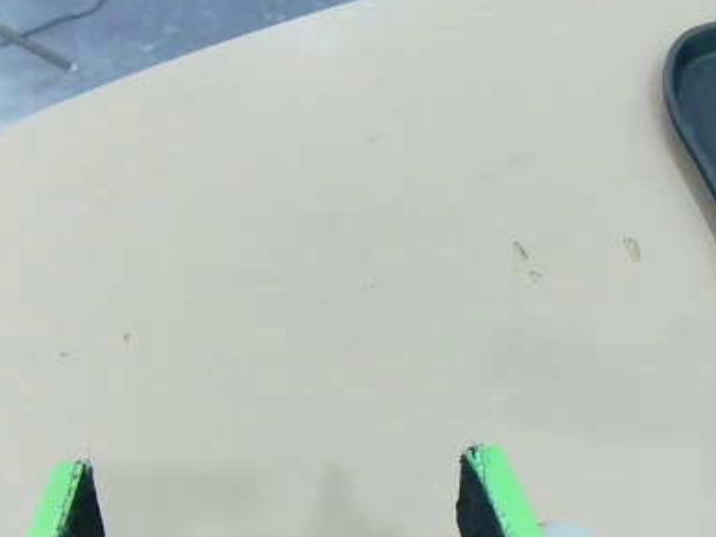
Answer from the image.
* **the surface at (x=131, y=242) vs the surface at (x=146, y=58) closest:** the surface at (x=131, y=242)
* **camera range to the surface at (x=373, y=357):** 11.7 inches
* **closer to viewer the surface at (x=687, y=100) vs the surface at (x=56, y=517):** the surface at (x=56, y=517)
* **the surface at (x=163, y=167) vs the surface at (x=240, y=26) closest:** the surface at (x=163, y=167)
* **the surface at (x=146, y=58) to the surface at (x=373, y=357) straight line:** 50.2 inches
